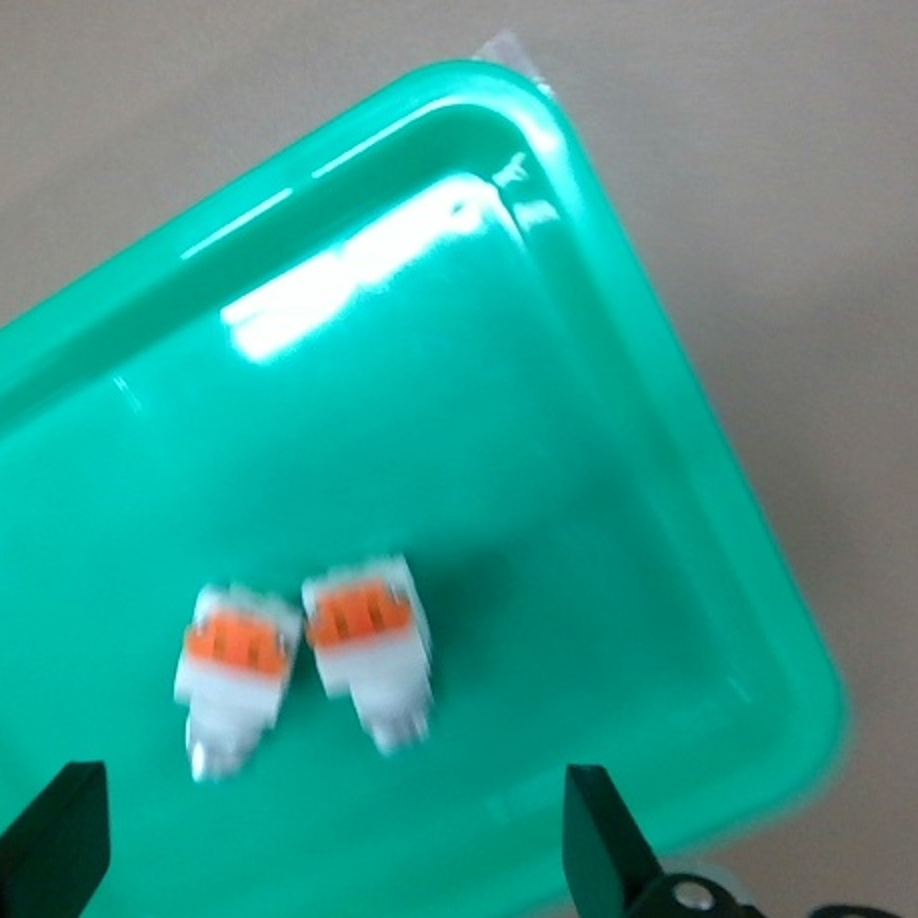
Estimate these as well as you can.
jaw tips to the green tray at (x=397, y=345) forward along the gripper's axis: 11.0 centimetres
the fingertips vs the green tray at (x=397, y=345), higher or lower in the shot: lower
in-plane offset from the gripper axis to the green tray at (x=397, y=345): right: 1.3 centimetres / up: 10.2 centimetres
